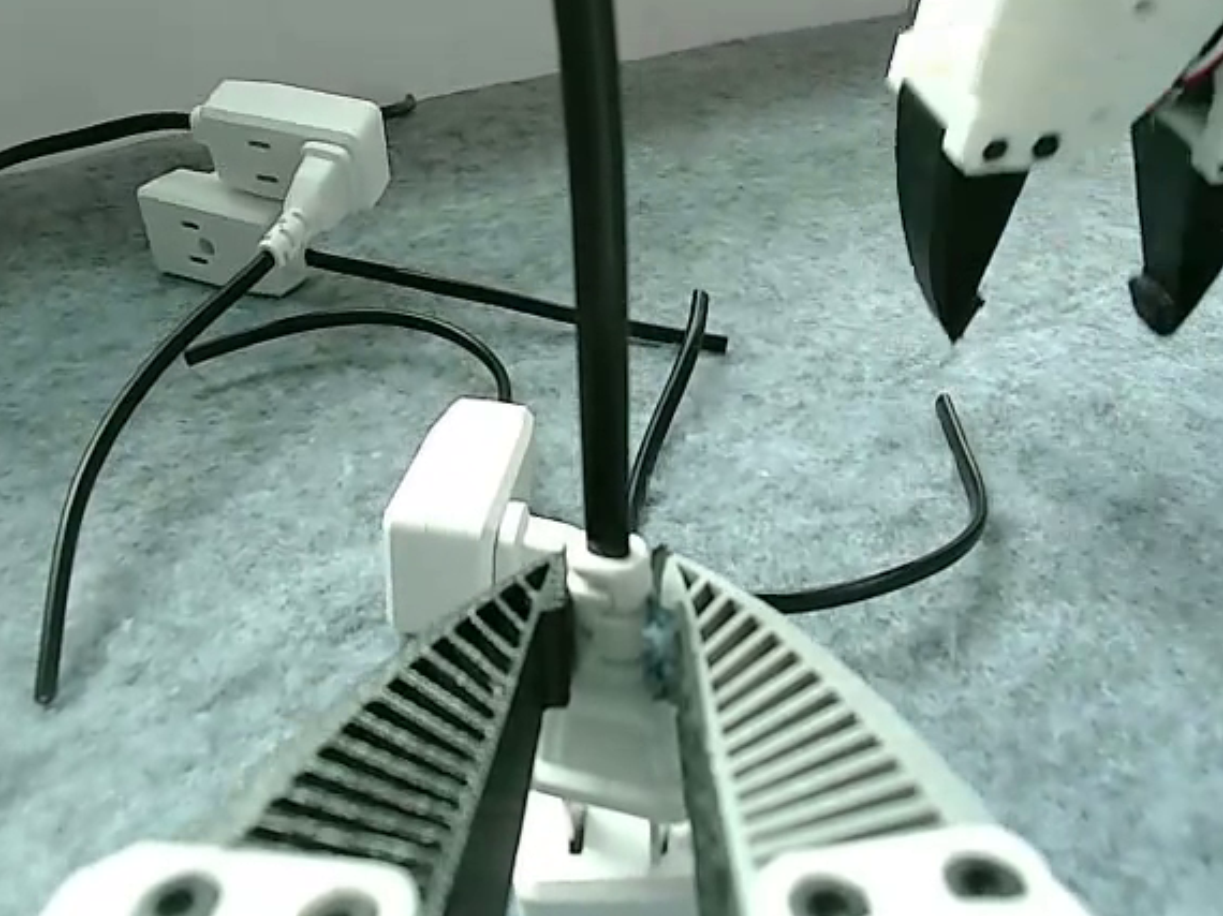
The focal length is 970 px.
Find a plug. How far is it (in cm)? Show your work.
Location: (256, 127)
Edges: (282, 198), (299, 88)
Span in pixels = √((299 - 282)² + (198 - 88)²) = 111 px
True span ≈ 3.2 cm
Depth = focal length · true span / span in pixels = 970 · 3.2 / 111 = 28.0 cm
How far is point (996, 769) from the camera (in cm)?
17.2
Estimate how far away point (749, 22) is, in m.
0.565
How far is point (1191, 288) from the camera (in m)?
0.229
